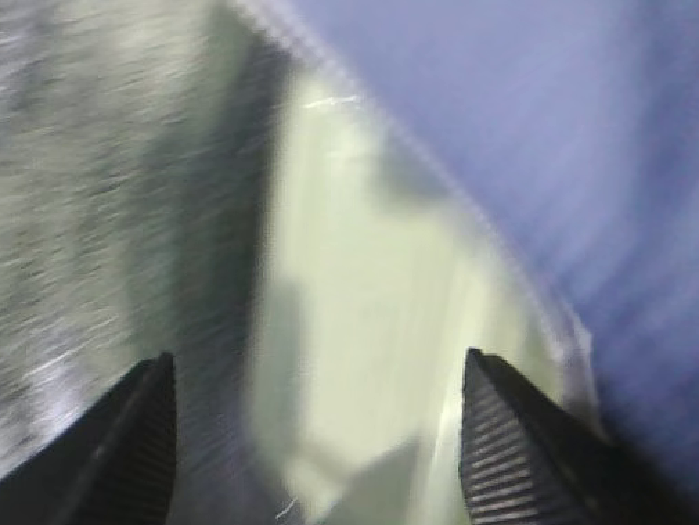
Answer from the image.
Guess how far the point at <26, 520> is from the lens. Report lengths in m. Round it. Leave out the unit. 0.07
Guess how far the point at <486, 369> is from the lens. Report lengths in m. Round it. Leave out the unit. 0.11
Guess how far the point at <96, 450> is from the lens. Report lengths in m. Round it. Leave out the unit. 0.08
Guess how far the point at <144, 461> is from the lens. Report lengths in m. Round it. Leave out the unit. 0.10
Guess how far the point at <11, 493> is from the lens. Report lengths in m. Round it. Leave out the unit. 0.08
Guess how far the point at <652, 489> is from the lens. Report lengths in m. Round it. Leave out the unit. 0.08
